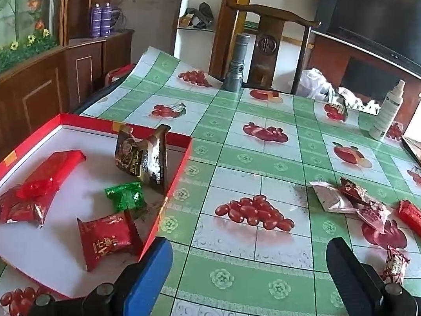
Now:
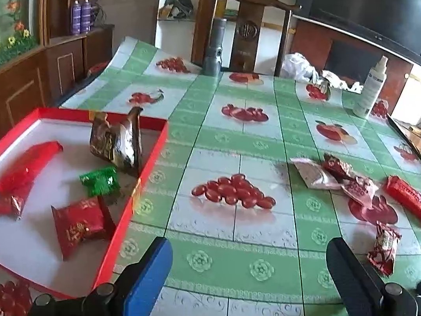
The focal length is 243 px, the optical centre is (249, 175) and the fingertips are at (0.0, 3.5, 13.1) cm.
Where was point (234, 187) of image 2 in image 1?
[256, 208]
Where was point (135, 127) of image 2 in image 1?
[162, 145]
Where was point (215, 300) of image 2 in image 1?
out of view
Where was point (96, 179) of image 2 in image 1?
[122, 194]
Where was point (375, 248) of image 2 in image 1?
[385, 272]
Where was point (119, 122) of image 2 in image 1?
[146, 138]
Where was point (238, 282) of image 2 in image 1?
[257, 299]
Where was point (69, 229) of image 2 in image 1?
[96, 243]
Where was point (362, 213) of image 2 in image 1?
[374, 237]
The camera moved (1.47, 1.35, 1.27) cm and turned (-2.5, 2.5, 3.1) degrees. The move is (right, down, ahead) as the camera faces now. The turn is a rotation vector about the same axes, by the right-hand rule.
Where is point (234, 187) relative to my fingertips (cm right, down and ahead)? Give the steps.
Same point in image 1: (256, 208)
Lens distortion: small
Corrected for the turn = (256, 208) rotated by (2.5, -2.5, -3.1) degrees = (247, 197)
Shift in x = 247 − 234 = 13 px
Pixels from centre = 247 − 249 = -2 px
Depth = (focal length × move right − pixels from centre × move ahead) / shift = (243 × 1.47 − (-2) × 1.27) / 13 = (357.21 − (-2.54)) / 13 = 359.75 / 13 = 27.7 cm
Right of the camera = (x − centre x) × depth / focal length = (234 − 249) × 27.7 / 243 = -1.7 cm
Down from the camera = (y − centre y) × depth / focal length = (187 − 175) × 27.7 / 243 = 1.4 cm
From the fingertips = (right, down, depth) − fingertips = (-1.7, 1.4, 27.7) − (0.0, 3.5, 13.1) = (-1.7, -2.1, 14.6) cm
Between the fingers? no
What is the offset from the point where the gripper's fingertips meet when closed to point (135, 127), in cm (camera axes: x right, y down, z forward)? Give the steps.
Same point in image 1: (162, 145)
Lens distortion: too large to triangulate
Depth by eye ≈ 25.1 cm
Right of the camera ≈ -13.0 cm
Down from the camera ≈ -5.5 cm
From the fingertips = (right, down, depth) − fingertips = (-13.0, -5.5, 25.1) − (0.0, 3.5, 13.1) = (-13.0, -9.0, 12.0) cm
Between the fingers? no
